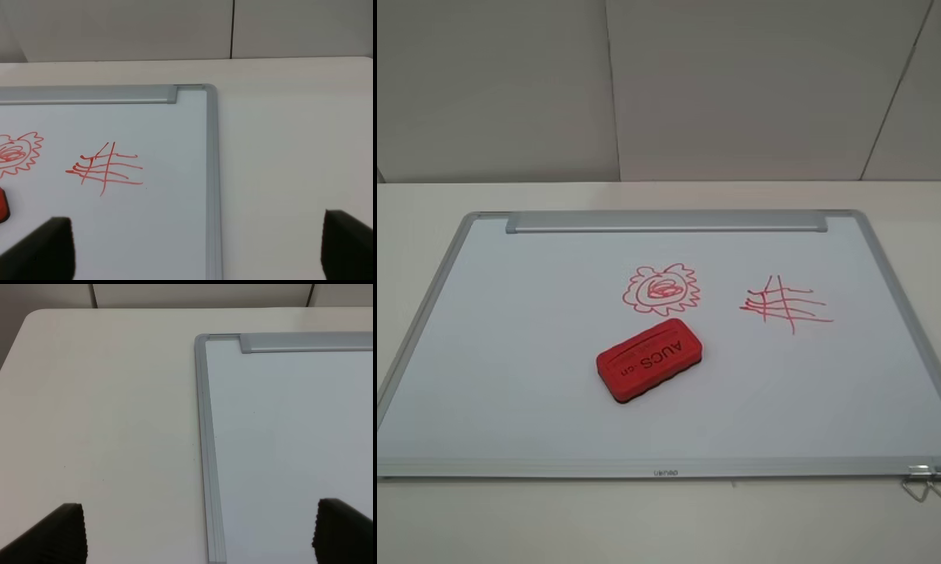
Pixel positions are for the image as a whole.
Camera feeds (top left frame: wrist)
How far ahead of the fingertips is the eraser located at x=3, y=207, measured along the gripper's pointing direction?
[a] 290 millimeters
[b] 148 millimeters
[a]
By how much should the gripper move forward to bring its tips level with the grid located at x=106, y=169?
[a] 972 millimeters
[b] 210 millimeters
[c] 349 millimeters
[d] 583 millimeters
[c]
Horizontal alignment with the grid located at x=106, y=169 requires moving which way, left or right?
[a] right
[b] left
[b]
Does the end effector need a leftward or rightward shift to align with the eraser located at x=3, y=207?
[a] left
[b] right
[a]
